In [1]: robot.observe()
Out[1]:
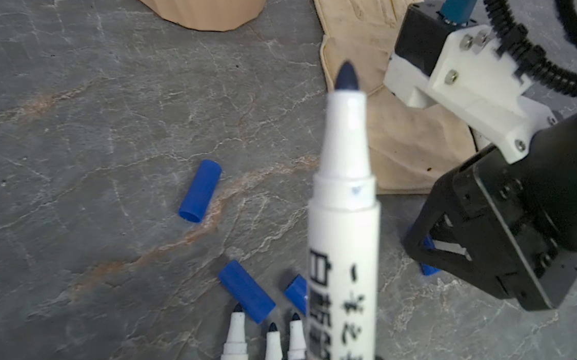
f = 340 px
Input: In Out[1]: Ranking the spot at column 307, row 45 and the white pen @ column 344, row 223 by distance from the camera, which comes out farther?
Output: The spot at column 307, row 45.
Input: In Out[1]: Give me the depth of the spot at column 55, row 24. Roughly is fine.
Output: 24 centimetres.
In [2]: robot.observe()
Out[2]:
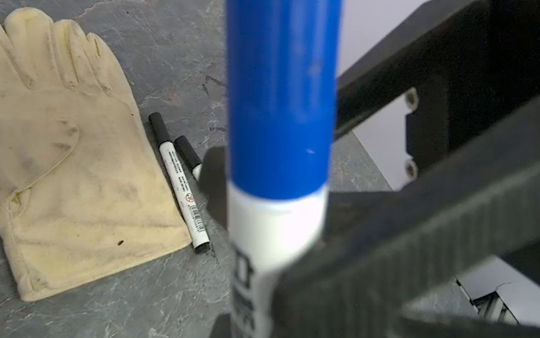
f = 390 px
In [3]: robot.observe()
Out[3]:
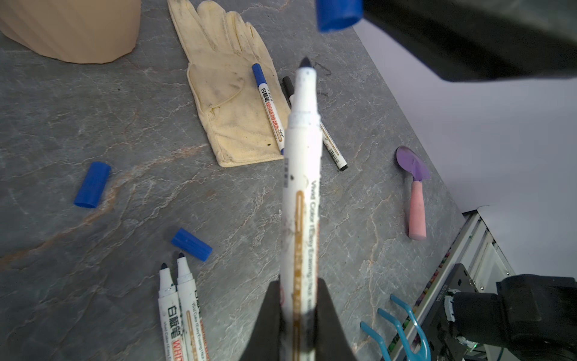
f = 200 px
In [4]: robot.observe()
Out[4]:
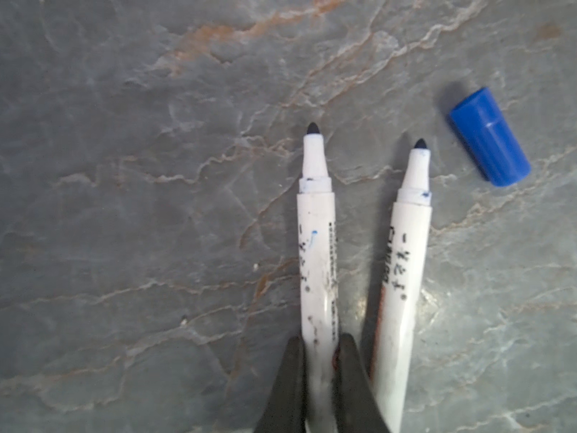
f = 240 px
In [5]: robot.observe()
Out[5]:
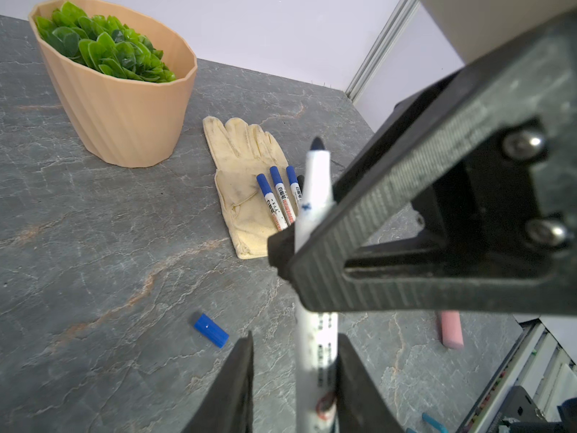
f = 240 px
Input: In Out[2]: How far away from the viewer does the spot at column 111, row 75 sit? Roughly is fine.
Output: 38 centimetres.
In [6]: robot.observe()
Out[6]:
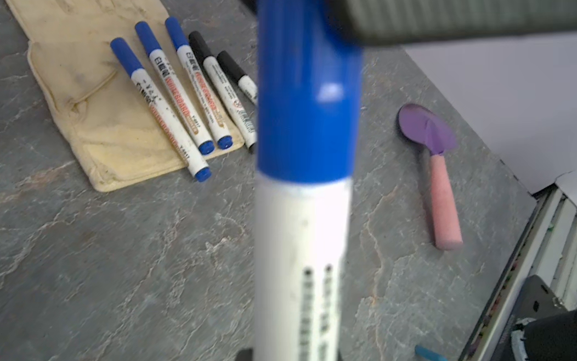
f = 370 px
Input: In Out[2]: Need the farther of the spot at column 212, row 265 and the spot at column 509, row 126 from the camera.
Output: The spot at column 212, row 265.
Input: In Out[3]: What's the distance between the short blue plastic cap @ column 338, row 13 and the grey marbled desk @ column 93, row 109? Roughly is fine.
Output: 24 centimetres.
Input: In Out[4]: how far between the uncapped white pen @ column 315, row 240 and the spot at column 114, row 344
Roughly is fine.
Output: 8 centimetres.
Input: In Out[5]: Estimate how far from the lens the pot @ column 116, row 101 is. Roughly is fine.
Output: 22 centimetres.
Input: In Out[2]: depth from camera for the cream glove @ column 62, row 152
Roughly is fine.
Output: 31 centimetres.
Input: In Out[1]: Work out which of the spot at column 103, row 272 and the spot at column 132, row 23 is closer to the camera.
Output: The spot at column 103, row 272.
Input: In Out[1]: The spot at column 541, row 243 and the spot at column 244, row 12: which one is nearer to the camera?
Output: The spot at column 541, row 243.
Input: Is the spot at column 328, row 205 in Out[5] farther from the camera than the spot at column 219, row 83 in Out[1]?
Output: No.
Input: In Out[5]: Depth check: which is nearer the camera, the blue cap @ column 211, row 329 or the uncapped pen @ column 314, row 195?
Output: The uncapped pen.
